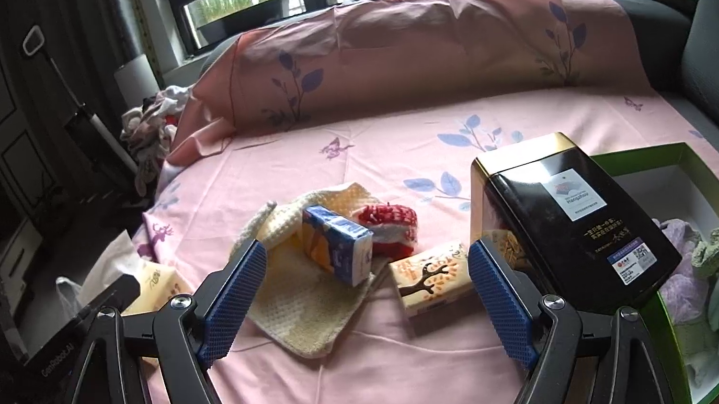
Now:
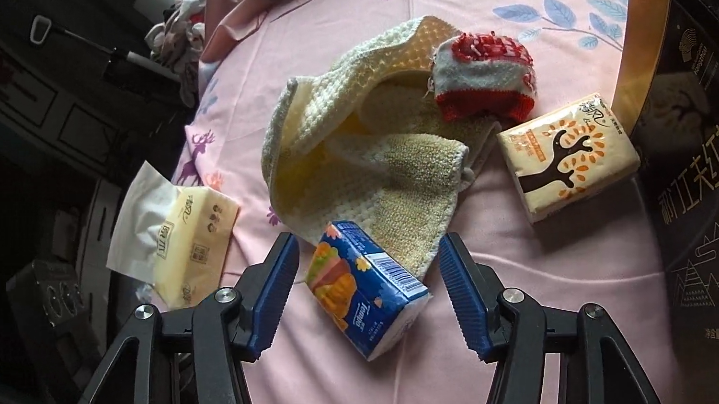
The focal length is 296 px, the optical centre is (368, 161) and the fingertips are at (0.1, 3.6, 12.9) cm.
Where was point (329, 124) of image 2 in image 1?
[282, 237]
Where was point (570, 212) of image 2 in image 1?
[435, 310]
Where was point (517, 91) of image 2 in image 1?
[399, 242]
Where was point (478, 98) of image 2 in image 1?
[374, 246]
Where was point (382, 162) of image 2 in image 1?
[313, 272]
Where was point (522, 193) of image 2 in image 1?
[401, 298]
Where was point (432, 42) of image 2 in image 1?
[355, 201]
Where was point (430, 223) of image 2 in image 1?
[340, 313]
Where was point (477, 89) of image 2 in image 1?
[373, 241]
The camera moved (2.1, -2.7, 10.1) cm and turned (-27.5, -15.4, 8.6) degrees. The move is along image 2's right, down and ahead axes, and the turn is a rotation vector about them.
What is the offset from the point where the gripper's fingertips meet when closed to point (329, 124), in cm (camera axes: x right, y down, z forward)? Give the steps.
Same point in image 1: (282, 237)
Lens distortion: too large to triangulate
Depth by eye ≈ 19.0 cm
Right of the camera = (x - centre x) · depth / focal length = (329 - 368) · 19.0 / 296 = -2.5 cm
Down from the camera = (y - centre y) · depth / focal length = (124 - 161) · 19.0 / 296 = -2.4 cm
From the fingertips = (right, down, depth) - fingertips = (-2.5, -2.4, 19.0) - (0.1, 3.6, 12.9) = (-2.6, -6.0, 6.1) cm
Would the fingertips close on that exact spot? no
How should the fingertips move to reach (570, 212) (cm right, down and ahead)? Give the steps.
Same point in image 1: (435, 310)
Lens distortion: too large to triangulate
Depth by eye ≈ 13.6 cm
Right of the camera ≈ 11.3 cm
Down from the camera ≈ 2.8 cm
From the fingertips = (right, down, depth) - fingertips = (11.3, 2.8, 13.6) - (0.1, 3.6, 12.9) = (11.2, -0.8, 0.7) cm
Would the fingertips close on that exact spot? no
